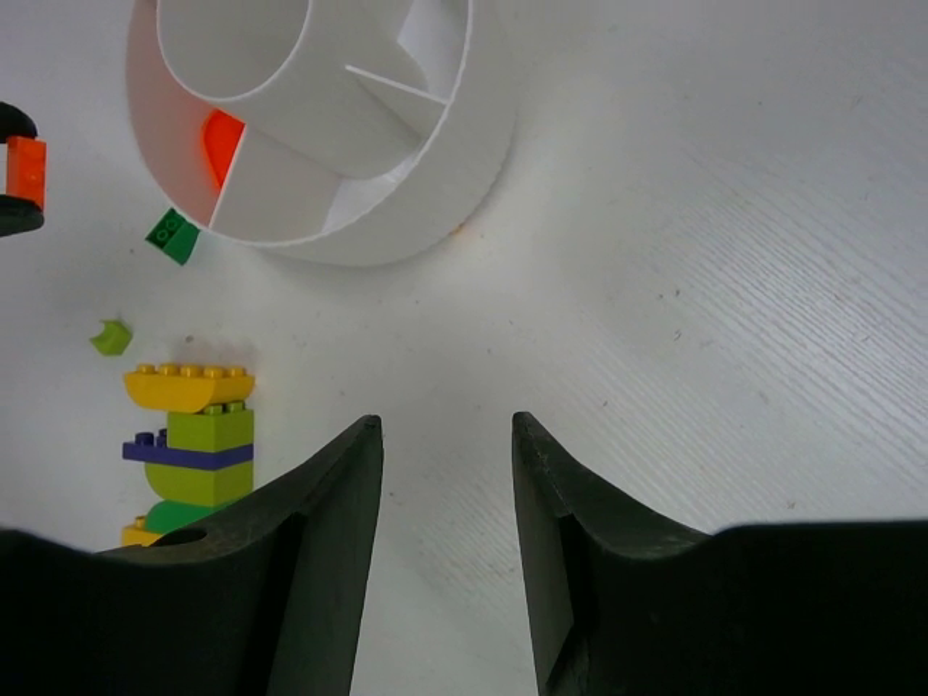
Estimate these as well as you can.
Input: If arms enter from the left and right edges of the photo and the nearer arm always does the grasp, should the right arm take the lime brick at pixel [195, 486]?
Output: no
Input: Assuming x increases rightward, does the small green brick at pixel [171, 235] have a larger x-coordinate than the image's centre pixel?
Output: no
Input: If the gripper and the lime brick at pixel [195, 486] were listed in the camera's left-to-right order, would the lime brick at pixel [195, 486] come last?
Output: no
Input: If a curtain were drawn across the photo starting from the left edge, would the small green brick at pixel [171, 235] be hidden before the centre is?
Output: yes
